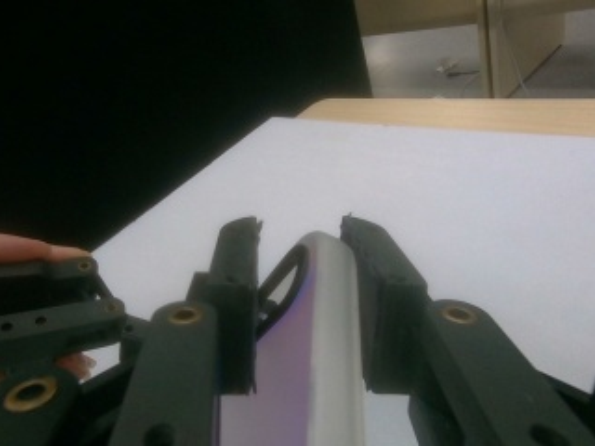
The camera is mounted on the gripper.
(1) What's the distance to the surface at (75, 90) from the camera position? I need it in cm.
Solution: about 87.7 centimeters
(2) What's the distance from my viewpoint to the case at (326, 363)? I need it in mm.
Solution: about 72 millimeters
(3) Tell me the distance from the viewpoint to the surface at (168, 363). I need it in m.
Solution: about 0.059 meters
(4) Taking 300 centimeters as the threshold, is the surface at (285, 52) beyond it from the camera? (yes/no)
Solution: no
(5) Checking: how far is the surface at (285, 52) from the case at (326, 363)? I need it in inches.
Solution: about 57.3 inches
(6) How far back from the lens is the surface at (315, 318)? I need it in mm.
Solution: about 80 millimeters
